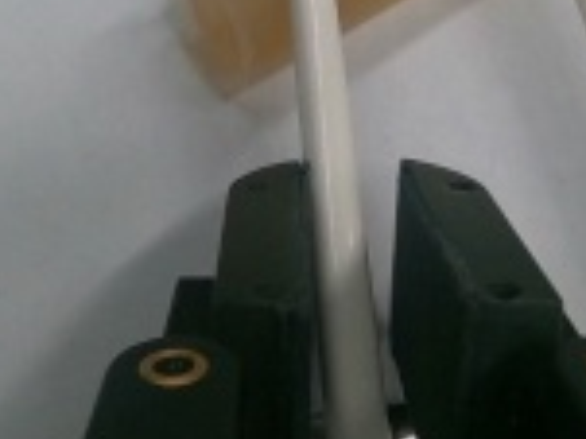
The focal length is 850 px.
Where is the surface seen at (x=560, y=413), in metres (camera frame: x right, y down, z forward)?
(0.020, 0.015, 0.066)

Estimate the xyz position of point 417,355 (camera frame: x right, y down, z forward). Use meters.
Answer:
(0.012, 0.014, 0.086)

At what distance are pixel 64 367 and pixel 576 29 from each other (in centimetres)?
9.8

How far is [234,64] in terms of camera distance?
0.12 metres

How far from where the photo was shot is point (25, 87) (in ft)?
0.41

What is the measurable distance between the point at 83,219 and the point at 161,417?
0.06m

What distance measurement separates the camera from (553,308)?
0.235 feet

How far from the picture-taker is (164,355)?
0.225ft

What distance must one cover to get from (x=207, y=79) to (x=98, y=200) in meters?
0.03

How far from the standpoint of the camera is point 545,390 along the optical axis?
6.9cm

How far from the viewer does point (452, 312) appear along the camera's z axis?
0.07 metres

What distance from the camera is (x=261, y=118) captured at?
0.13 m

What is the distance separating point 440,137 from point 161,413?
8.0cm

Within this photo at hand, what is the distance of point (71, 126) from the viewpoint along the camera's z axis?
123 mm

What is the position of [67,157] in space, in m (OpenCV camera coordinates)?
(-0.033, -0.009, 0.121)

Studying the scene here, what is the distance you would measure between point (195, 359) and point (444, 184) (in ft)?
0.12

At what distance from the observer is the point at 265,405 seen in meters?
0.07

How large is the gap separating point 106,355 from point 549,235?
0.216 feet
